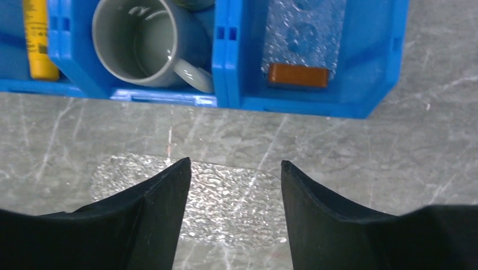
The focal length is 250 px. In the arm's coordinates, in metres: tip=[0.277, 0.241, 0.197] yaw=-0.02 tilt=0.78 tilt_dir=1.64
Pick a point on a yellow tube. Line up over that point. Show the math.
Yellow tube: pixel (44, 70)
Spot straight below the gripper: (252, 135)
Gap right in the image: about -0.264 m
Gap up in the image: about 0.086 m
Image right, in the arm's axes = (cos(yaw), sin(yaw)) = (cos(-0.02), sin(-0.02)) = (1.000, -0.020)
Image up, in the arm's axes = (-sin(yaw), cos(yaw)) = (0.020, 1.000)
Move = gap right * image right + gap up * image up = -0.264 * (1.000, -0.020) + 0.086 * (0.020, 1.000) = (-0.262, 0.091) m
Goal = tip + move = (0.277, 0.241) + (-0.262, 0.091) = (0.015, 0.332) m
Distance to move = sqrt((-0.262)^2 + 0.091^2) = 0.277 m
Already lined up (within 0.02 m)? 0.277 >= 0.02, so no
